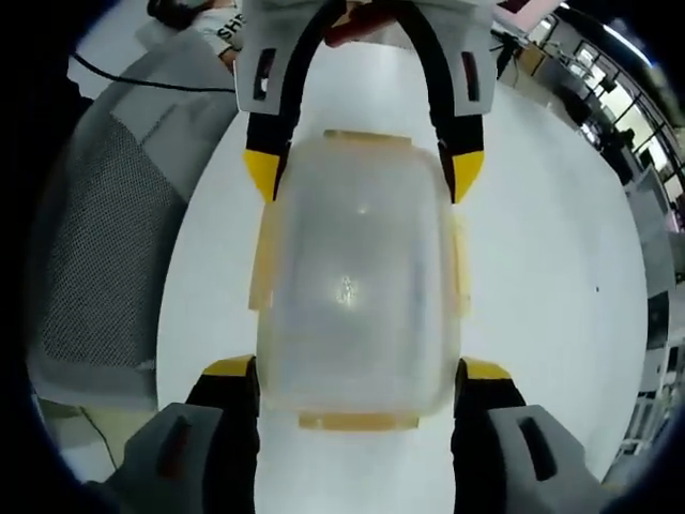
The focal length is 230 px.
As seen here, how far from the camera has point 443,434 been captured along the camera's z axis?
15.0 centimetres

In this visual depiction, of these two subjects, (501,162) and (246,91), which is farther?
(501,162)

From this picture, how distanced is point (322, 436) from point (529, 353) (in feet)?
0.723

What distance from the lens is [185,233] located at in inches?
7.48

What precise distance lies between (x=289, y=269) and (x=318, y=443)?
0.153 meters

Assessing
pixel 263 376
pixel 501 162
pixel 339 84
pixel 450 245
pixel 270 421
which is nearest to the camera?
pixel 263 376

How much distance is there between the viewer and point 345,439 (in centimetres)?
14.7

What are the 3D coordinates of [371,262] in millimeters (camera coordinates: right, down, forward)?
(11, 1, 119)

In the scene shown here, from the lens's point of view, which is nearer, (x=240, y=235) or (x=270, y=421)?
(x=270, y=421)

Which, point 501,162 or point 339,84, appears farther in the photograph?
point 339,84

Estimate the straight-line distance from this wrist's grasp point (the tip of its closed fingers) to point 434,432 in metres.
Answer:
0.119

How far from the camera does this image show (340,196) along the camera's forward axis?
0.420ft

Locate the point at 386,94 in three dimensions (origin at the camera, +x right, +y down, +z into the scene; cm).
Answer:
(5.2, -23.8, 25.9)

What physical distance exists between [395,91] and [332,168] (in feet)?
0.806

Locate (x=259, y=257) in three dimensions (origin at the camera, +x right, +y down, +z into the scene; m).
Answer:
(-0.052, -0.002, 0.122)

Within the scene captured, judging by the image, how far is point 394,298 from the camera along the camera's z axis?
115 mm

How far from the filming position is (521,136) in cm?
26.5

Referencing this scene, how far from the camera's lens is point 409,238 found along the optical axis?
124mm

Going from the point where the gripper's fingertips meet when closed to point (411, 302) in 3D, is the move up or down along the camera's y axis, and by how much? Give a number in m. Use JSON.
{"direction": "up", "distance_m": 0.034}

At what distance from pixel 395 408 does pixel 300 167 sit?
0.492ft

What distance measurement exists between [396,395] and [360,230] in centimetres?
9.0

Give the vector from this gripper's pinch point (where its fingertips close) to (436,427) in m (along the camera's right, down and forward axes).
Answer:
(0.065, 0.094, 0.024)

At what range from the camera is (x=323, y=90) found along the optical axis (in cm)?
25.6

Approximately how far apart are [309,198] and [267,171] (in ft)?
0.099

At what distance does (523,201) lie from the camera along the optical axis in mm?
222

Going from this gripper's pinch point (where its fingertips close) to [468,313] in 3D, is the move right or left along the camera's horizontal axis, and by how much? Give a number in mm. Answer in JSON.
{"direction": "right", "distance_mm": 94}

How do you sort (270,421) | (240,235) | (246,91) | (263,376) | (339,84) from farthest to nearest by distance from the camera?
(339,84), (240,235), (270,421), (263,376), (246,91)
